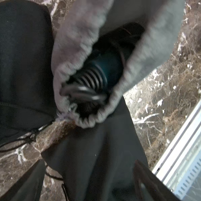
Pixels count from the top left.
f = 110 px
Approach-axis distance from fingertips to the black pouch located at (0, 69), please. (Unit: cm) about 8.0 cm
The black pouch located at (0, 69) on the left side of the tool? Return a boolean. true
